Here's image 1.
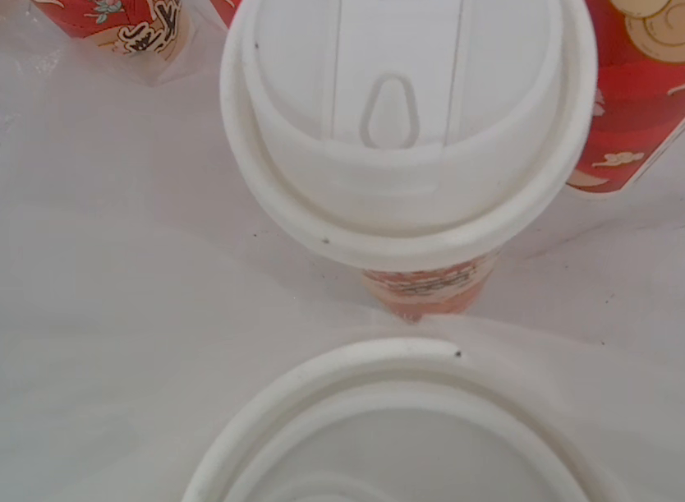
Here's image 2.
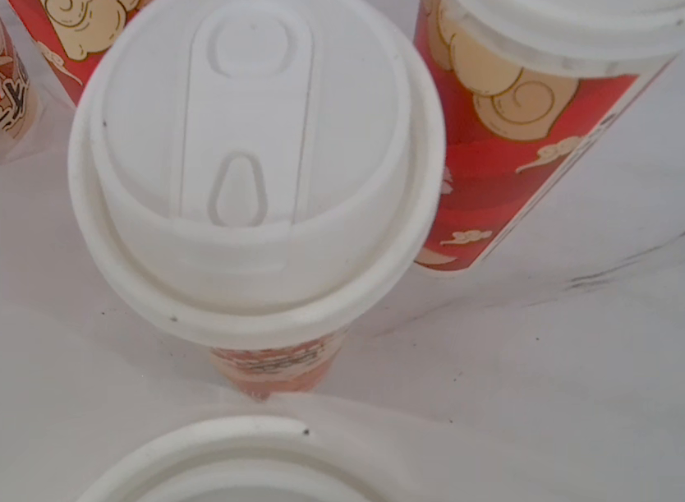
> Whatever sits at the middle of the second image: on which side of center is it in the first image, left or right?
right
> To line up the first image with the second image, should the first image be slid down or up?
down
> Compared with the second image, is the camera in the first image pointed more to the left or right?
left
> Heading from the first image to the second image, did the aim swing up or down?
up
